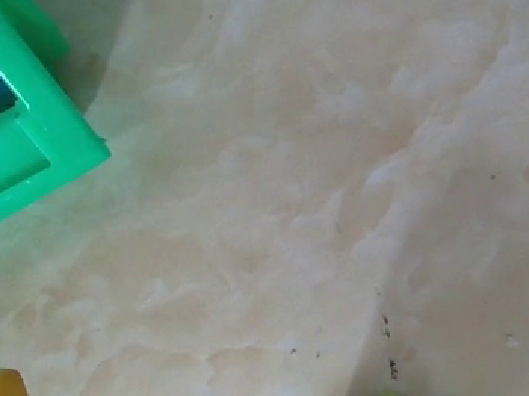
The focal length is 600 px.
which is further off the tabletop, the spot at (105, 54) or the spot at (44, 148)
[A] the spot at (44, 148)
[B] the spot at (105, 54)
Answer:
A
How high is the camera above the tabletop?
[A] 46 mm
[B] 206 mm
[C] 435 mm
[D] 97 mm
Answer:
B
